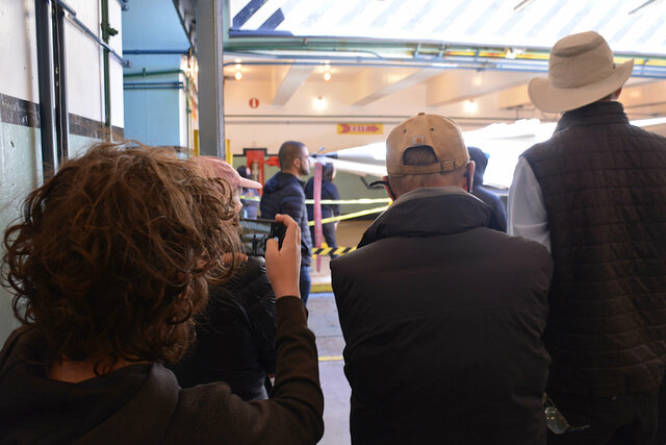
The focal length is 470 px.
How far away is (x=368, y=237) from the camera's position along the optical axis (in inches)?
56.1

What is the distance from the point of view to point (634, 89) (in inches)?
614

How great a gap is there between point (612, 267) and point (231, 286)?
1.25 meters

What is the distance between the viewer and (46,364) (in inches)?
30.6

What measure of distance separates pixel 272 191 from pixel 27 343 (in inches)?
135

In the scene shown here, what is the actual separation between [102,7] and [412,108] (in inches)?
623

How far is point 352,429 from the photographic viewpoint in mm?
1349

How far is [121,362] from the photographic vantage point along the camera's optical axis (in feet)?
2.64

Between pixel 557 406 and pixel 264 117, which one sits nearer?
pixel 557 406

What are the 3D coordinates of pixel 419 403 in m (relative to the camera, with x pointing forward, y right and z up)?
(1.20, 0.22, -0.46)

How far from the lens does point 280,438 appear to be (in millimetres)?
794

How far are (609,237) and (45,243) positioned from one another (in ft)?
5.29

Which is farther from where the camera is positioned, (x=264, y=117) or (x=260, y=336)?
(x=264, y=117)

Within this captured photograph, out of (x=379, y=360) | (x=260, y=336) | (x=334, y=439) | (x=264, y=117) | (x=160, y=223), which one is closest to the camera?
(x=160, y=223)

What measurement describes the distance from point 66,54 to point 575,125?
2237 millimetres

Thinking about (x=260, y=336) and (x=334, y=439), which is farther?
(x=334, y=439)

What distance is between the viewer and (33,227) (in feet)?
2.64

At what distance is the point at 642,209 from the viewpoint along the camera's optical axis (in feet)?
5.28

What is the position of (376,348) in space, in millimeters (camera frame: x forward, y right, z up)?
(1241, 113, -331)

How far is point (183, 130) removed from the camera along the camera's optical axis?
286 inches

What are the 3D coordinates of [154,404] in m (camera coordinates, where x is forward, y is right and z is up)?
(0.72, -0.27, -0.28)

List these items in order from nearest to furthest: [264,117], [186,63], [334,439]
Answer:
[334,439], [186,63], [264,117]

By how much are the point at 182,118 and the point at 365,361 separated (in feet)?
21.9
